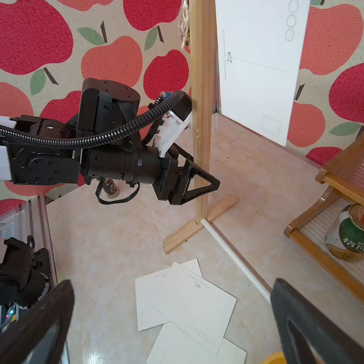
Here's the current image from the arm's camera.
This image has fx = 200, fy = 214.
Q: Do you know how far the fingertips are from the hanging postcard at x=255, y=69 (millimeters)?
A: around 196 mm
